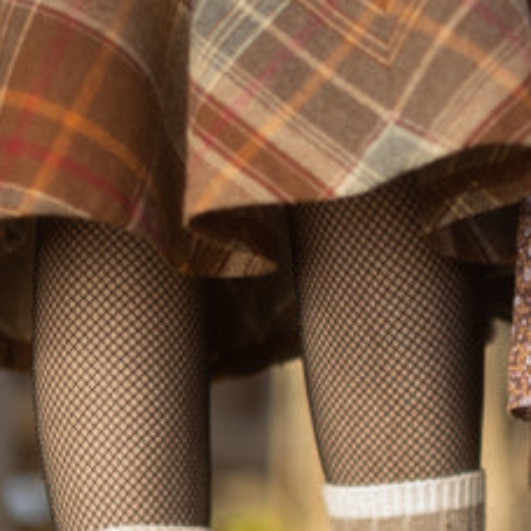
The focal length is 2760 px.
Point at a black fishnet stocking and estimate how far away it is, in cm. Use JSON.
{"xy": [118, 382], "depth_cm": 126.5}
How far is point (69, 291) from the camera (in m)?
1.274
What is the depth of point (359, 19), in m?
1.233
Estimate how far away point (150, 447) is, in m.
1.268
